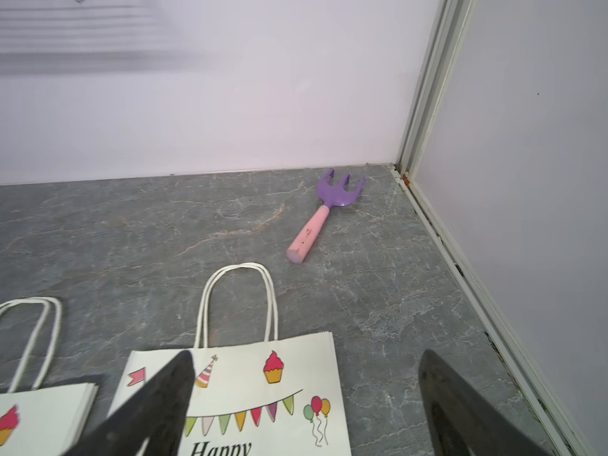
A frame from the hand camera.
Tell me how far into the scene the point at (548, 323) sits, measured from the camera.
27.6cm
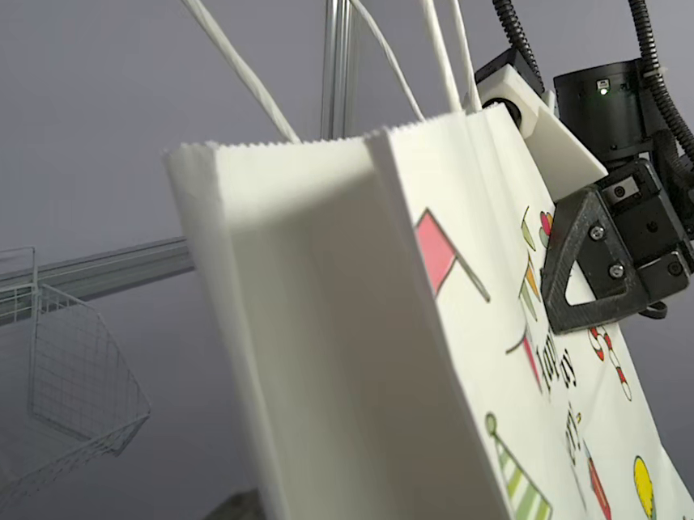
Tell me how far into the scene the point at (82, 510) sits, measured from the camera.
74.7cm
